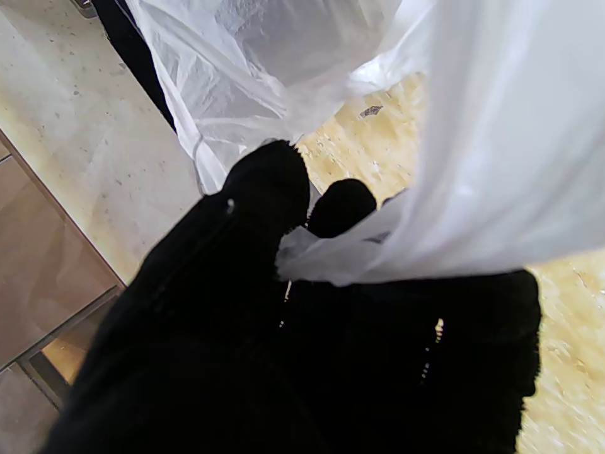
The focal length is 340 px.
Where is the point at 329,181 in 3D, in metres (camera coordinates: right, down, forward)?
(0.035, -0.062, 0.485)

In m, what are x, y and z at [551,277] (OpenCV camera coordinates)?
(0.181, 0.037, 0.270)

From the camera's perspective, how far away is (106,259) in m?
0.458

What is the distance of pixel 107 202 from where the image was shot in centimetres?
47.0

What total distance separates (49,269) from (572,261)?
55.1 centimetres

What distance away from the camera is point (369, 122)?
0.329 meters

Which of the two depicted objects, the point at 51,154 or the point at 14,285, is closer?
the point at 14,285

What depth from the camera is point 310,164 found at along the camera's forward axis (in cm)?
50.0

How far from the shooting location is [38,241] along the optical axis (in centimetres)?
42.9

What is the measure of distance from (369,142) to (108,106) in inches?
15.84

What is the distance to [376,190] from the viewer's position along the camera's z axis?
1.308 ft

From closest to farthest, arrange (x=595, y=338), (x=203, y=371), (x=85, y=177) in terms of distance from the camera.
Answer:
(x=203, y=371) → (x=595, y=338) → (x=85, y=177)

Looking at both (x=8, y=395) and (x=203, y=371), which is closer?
(x=203, y=371)

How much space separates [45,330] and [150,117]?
1.110 ft

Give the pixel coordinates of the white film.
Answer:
(434, 190)

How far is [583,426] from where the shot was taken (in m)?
0.352

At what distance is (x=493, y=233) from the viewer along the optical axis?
0.089 m

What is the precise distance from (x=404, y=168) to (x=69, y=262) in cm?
43.8
